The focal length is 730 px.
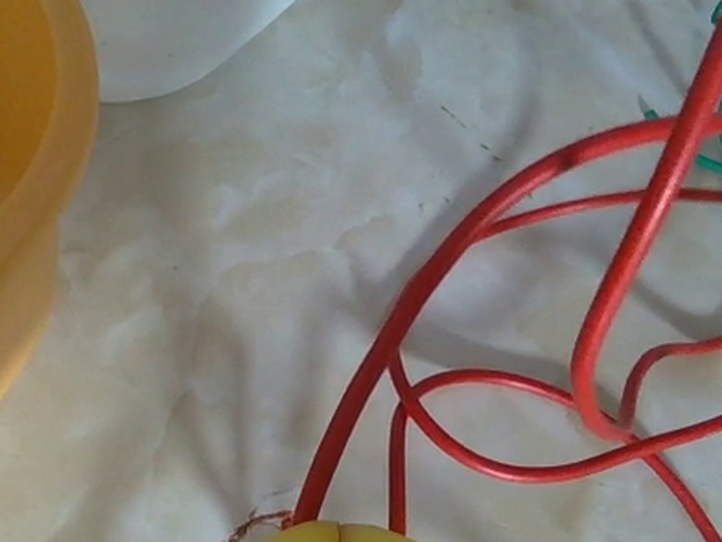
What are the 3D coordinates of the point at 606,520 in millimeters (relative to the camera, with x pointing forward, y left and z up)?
(162, -55, -56)

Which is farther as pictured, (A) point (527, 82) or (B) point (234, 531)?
(A) point (527, 82)

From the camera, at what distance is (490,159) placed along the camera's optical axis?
0.211m

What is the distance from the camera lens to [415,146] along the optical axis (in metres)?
0.205

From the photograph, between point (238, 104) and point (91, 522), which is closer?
point (91, 522)

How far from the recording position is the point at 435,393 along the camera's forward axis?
0.167 m

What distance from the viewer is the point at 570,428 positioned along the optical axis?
172 mm

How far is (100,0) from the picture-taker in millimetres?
141

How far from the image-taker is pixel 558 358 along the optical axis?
0.182 meters

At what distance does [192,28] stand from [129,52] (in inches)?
0.61

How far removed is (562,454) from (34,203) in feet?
0.420

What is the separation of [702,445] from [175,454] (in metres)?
0.127

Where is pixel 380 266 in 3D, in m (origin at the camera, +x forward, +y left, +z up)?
(0.181, -0.005, 0.001)

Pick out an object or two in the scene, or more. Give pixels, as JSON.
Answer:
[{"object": "red cable", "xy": [654, 216]}]

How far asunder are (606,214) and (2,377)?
16.4 centimetres

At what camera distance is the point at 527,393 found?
0.570ft

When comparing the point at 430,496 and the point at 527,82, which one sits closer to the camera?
the point at 430,496

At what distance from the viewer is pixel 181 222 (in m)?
0.172
